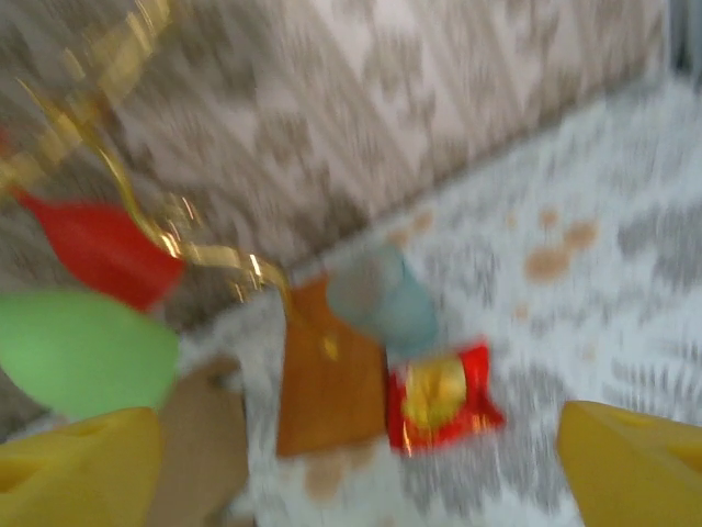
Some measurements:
Q: To nudge the red packet at (440, 405) with the gripper, which way should the gripper head, right or left, from the camera's view?
A: Right.
Q: To open up the sideways distance to the red packet at (440, 405), should the arm shift left or right as seen by the wrist camera?
A: Left.
